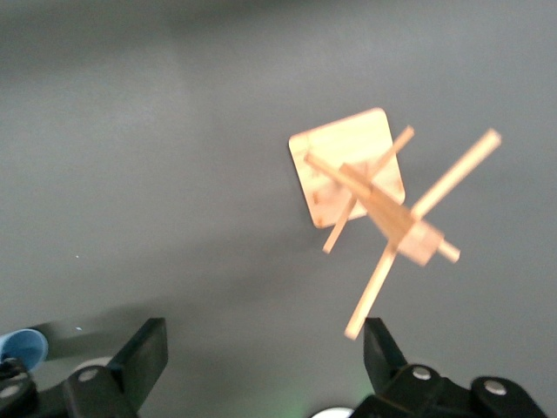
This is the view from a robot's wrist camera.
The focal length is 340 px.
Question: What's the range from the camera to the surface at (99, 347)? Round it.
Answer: Somewhere near 66 centimeters.

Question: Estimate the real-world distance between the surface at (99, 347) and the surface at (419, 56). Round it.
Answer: Straight line: 78 centimeters.

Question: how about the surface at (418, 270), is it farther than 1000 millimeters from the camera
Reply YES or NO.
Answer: NO

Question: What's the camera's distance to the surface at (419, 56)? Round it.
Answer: Roughly 52 centimeters from the viewpoint.

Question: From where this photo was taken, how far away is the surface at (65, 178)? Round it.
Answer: Roughly 58 centimeters.

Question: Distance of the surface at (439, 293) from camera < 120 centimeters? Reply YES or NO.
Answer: YES

